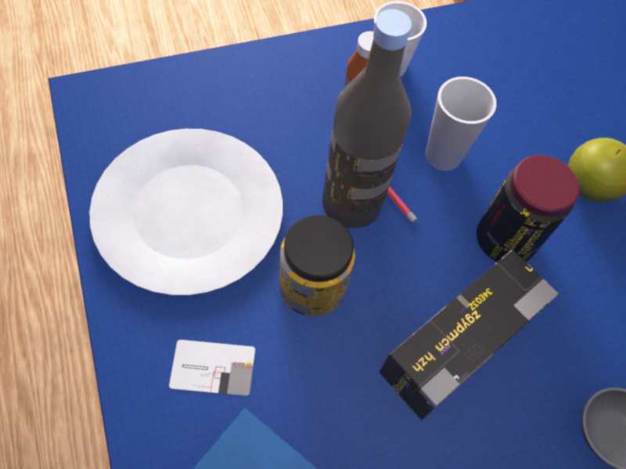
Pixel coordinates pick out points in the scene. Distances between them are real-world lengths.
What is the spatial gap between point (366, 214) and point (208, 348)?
0.238 metres

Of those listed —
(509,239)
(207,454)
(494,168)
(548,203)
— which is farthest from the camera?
(494,168)

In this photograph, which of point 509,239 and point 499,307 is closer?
point 499,307

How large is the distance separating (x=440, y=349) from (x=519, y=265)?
0.447 feet

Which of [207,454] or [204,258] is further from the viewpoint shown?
[204,258]

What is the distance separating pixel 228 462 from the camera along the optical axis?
61.0 cm

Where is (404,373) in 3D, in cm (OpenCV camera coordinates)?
(9.2, 13.9, 64.7)

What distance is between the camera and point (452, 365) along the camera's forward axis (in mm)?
650

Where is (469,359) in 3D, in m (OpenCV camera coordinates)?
(0.157, 0.127, 0.654)

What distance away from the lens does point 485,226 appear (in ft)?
2.492

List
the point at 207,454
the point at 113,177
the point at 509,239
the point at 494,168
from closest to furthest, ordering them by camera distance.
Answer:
the point at 207,454 < the point at 509,239 < the point at 113,177 < the point at 494,168

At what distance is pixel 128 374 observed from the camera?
0.696 metres

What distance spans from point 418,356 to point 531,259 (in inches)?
9.05

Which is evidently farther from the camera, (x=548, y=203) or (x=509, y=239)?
(x=509, y=239)

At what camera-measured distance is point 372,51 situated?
0.567m

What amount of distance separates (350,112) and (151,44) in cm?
136.6

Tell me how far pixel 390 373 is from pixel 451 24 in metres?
0.549

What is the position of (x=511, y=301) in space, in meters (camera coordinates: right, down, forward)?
(0.210, 0.071, 0.686)

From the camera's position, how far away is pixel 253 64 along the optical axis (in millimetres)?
902

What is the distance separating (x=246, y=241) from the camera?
0.766 m

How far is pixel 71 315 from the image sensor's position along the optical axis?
57.24 inches

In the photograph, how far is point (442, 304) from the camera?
0.755 meters

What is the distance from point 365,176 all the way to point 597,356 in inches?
13.36
